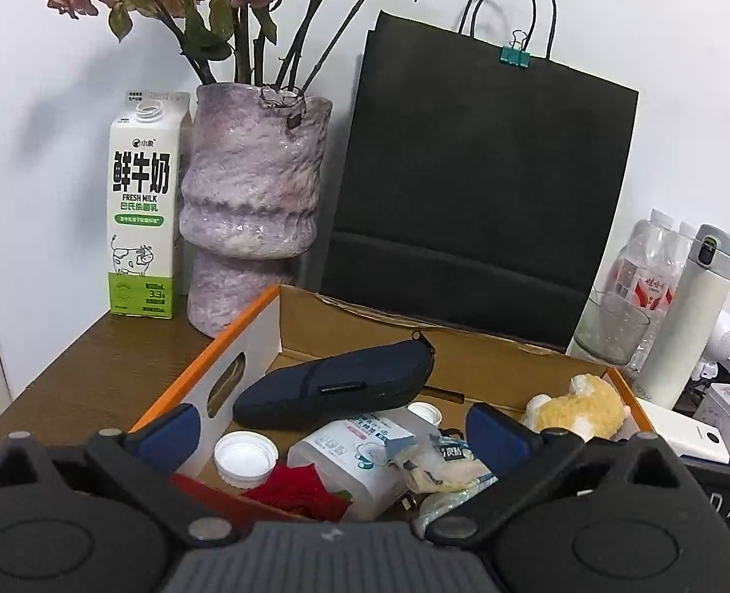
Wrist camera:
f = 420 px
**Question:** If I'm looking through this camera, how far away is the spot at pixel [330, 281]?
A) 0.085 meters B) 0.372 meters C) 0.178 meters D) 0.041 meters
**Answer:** B

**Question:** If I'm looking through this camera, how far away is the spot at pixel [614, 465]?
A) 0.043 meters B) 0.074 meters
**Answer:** B

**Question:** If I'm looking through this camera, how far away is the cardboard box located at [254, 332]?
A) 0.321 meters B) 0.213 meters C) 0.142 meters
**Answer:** A

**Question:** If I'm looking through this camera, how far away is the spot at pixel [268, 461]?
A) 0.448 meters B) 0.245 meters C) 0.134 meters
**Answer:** B

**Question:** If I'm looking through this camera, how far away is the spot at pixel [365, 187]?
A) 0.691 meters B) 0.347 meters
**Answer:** B

